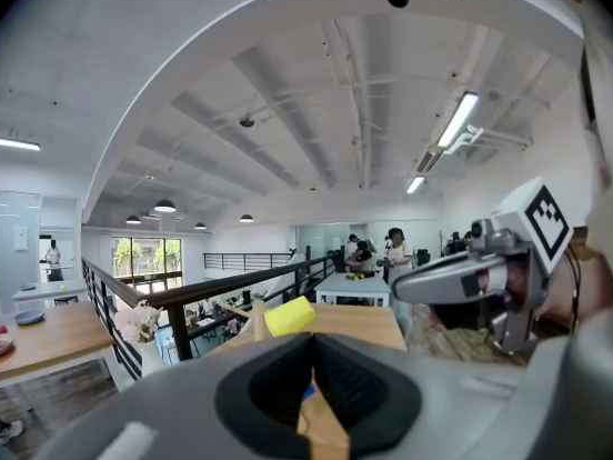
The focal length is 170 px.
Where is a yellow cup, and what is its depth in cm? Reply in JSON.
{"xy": [290, 318], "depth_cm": 28.5}
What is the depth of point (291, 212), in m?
6.572
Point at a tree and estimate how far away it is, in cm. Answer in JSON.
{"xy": [172, 245], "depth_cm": 639.6}
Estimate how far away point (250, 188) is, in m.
6.034
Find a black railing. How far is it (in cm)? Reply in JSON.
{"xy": [249, 262], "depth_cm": 701.5}
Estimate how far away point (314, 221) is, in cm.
634.8
